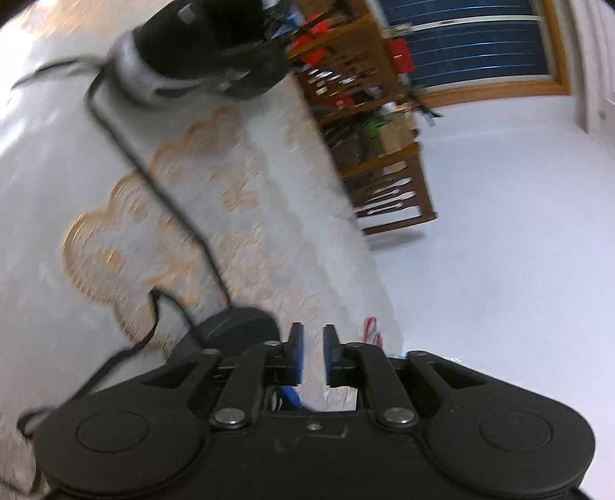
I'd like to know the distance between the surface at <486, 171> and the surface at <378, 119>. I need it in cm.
75.3
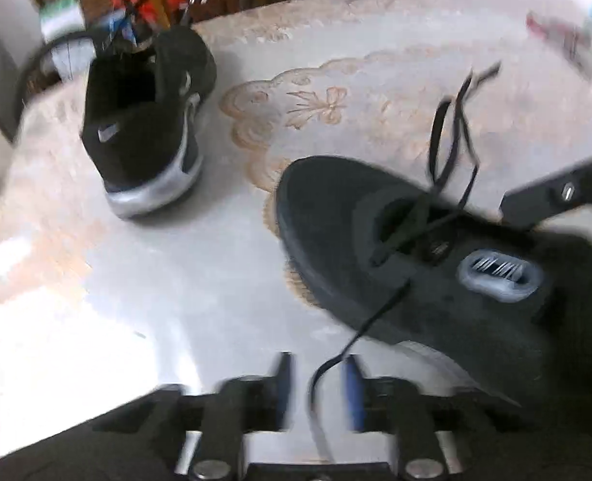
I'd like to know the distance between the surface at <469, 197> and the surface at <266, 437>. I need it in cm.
25.8
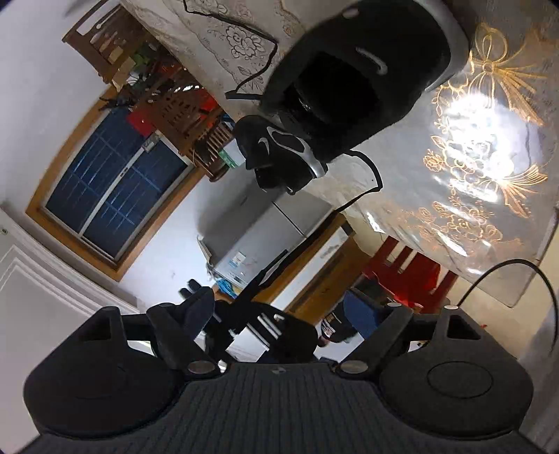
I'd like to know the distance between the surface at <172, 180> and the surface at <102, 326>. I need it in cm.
259.8
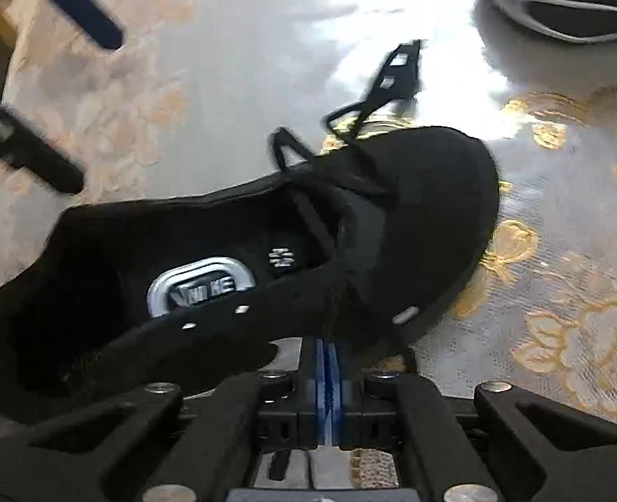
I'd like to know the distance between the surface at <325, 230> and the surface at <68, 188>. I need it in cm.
12.2
